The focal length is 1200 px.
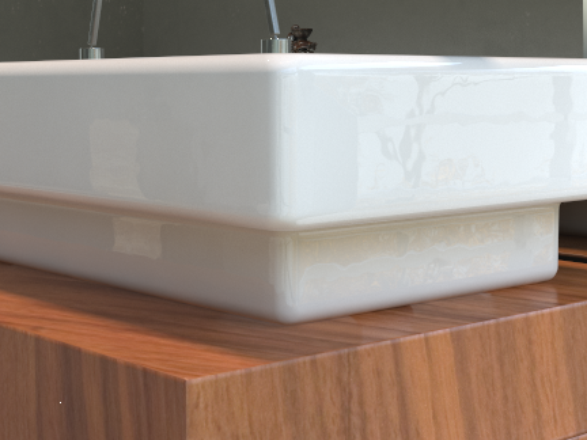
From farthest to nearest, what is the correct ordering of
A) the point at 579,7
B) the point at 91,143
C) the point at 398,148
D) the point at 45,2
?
the point at 45,2
the point at 579,7
the point at 91,143
the point at 398,148

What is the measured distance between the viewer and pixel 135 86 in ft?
2.17

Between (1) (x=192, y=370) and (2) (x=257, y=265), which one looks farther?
(2) (x=257, y=265)

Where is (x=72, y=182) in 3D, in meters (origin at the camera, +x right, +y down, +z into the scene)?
(-0.13, -0.02, 0.71)

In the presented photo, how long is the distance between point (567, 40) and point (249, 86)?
1.37ft

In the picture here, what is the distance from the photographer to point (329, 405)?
2.01ft

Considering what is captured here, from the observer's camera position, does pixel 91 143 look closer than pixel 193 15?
Yes

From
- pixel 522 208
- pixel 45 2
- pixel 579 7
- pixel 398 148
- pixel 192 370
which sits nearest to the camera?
pixel 192 370

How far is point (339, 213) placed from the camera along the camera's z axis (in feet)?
2.00

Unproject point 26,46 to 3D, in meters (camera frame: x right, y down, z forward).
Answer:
(-0.34, -0.22, 1.51)

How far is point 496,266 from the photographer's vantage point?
0.78 metres

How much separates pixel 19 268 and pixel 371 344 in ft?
1.11

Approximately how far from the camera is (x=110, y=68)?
2.23ft

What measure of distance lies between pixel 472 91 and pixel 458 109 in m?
0.02

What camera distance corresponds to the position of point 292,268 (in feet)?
2.16

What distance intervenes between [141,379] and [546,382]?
0.28m

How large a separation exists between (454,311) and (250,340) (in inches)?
5.7

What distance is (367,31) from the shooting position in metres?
1.08

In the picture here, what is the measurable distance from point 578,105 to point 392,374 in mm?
217

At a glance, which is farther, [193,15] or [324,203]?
[193,15]

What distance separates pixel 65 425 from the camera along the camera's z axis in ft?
2.05

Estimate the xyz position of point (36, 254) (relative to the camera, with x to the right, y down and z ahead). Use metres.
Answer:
(-0.18, 0.02, 0.84)

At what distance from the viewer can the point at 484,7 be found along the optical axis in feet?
3.24
